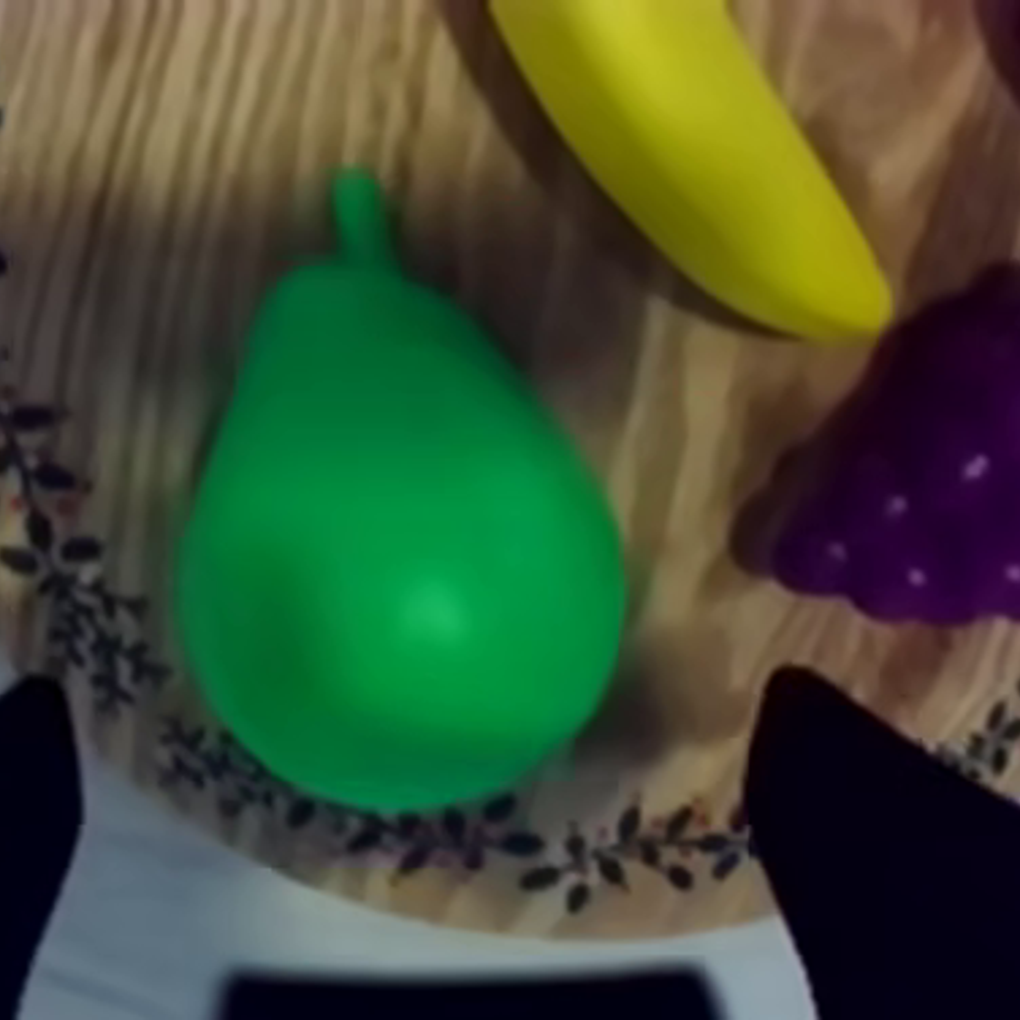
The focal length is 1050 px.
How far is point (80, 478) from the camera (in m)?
0.183
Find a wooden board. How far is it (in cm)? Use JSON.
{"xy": [118, 166], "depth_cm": 16.9}
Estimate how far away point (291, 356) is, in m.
0.150
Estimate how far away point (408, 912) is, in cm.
21.6
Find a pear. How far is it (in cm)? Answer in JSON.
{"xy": [400, 557], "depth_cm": 13.6}
